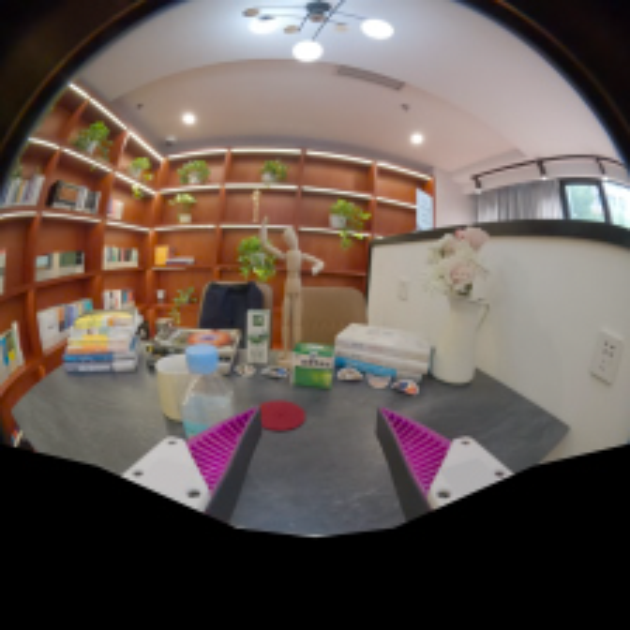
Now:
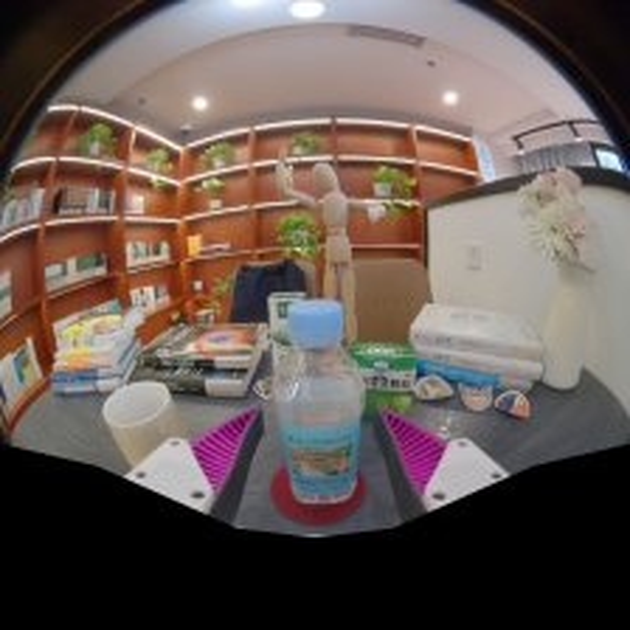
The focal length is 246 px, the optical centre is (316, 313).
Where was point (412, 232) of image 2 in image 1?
[360, 260]
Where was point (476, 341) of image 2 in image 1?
[378, 346]
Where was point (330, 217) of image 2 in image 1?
[290, 266]
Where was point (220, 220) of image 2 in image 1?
[188, 235]
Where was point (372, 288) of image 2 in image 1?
[317, 310]
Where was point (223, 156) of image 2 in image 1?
[199, 173]
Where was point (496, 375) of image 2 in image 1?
[393, 369]
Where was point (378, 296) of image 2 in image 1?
[321, 317]
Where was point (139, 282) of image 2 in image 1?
[111, 285]
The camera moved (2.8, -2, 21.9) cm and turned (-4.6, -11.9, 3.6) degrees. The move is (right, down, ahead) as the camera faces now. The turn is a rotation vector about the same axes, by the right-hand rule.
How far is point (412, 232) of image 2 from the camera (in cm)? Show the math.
In image 1: (360, 260)
Lens distortion: too large to triangulate
Depth ≈ 218.4 cm
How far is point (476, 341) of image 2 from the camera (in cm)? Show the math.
In image 1: (378, 346)
Lens distortion: too large to triangulate
Depth ≈ 30.1 cm
